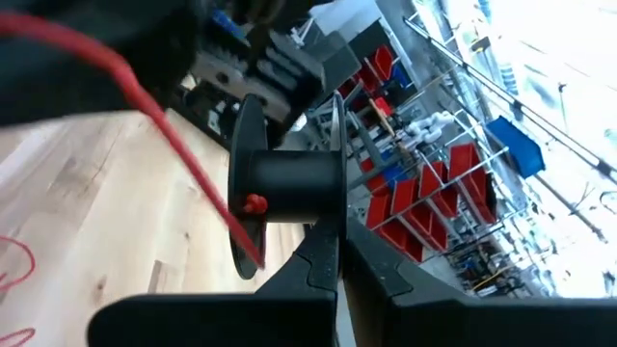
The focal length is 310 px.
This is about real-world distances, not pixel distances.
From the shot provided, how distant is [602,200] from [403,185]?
2.477 meters

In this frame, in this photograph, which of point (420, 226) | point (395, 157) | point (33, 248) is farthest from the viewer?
point (395, 157)

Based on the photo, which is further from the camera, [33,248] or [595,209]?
[595,209]

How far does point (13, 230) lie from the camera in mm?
283

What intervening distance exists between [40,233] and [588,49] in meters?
4.667

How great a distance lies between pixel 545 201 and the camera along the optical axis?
4.093m

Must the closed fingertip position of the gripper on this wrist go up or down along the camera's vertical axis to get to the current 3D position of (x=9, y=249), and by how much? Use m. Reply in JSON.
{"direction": "down", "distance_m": 0.047}

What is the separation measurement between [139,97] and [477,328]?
0.448 feet

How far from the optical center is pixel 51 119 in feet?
0.326

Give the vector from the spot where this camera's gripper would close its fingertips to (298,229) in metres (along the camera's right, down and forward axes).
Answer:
(-0.039, 0.113, 0.642)

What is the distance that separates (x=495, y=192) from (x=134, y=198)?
11.625 feet

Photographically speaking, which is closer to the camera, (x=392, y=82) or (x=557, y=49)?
(x=557, y=49)

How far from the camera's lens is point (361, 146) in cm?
426.0

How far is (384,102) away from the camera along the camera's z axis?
14.165ft

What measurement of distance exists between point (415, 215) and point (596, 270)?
262.1 centimetres

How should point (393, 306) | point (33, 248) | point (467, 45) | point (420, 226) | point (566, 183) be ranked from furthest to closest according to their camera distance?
point (467, 45), point (566, 183), point (420, 226), point (33, 248), point (393, 306)

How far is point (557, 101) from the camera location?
3.936 metres

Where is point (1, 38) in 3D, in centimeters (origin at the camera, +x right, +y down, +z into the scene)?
(-8.2, -3.7, 8.3)

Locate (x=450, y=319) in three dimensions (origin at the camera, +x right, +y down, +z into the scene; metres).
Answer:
(0.018, 0.019, 0.040)

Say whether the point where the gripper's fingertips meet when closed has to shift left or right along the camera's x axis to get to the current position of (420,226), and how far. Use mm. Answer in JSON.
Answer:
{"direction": "right", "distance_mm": 1134}

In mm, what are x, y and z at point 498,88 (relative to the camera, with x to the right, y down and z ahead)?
(2605, -1200, 4270)

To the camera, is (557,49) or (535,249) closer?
(557,49)

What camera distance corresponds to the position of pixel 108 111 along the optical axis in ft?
0.402

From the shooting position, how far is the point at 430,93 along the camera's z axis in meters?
4.885

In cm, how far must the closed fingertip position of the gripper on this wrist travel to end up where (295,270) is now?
4.5

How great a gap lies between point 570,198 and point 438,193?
220.2 cm

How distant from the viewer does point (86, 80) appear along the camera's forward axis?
10.2cm
